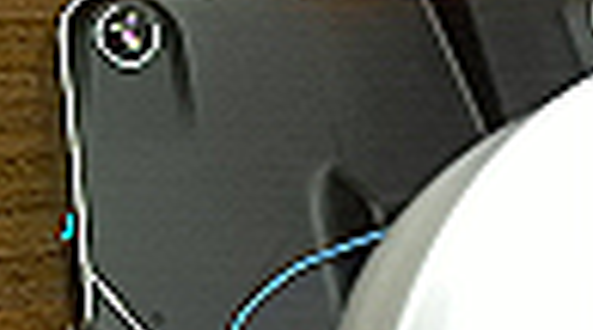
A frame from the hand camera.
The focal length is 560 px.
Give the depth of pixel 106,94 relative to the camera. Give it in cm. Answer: 44.8 cm
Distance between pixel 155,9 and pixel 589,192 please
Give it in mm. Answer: 423 mm
